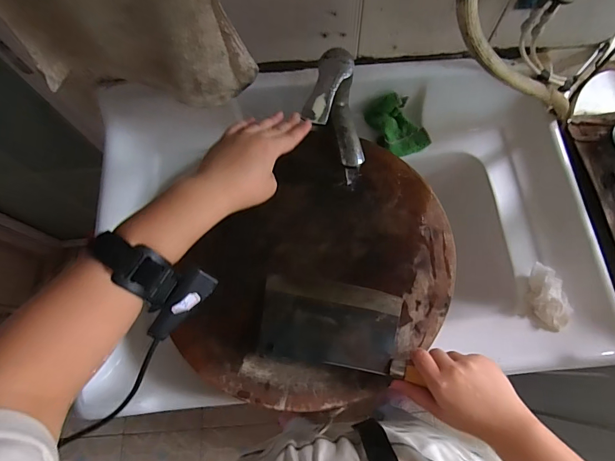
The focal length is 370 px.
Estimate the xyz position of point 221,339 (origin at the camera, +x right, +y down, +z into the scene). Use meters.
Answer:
(-0.104, 0.133, 0.459)

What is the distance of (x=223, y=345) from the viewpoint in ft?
1.500

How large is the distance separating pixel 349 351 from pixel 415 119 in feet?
1.317

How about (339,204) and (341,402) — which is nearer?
(341,402)

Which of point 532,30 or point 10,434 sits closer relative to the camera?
point 10,434

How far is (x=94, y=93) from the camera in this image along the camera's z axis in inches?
23.47

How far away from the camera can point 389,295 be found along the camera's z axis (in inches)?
18.44

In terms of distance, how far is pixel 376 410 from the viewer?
1.082 metres

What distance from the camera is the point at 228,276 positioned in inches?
19.17

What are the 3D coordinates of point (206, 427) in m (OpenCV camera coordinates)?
(-0.332, 0.656, 1.252)

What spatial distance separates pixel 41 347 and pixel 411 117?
0.570 metres

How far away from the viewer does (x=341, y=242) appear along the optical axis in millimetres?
501

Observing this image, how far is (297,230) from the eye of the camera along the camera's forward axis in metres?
0.517

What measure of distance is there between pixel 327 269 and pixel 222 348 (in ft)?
0.529

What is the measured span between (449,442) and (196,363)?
34.6cm

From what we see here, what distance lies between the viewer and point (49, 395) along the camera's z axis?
25.6 cm

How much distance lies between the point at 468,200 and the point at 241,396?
449 mm

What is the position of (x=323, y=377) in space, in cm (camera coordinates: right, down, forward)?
(2.0, 17.3, 43.4)

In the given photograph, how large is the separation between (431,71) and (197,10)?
0.364 meters

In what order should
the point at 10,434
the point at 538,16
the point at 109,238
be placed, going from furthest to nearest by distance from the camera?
the point at 538,16
the point at 109,238
the point at 10,434

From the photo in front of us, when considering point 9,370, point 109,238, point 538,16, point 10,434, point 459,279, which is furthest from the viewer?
point 459,279

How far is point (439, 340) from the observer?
591mm

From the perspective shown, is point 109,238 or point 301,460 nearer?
point 109,238
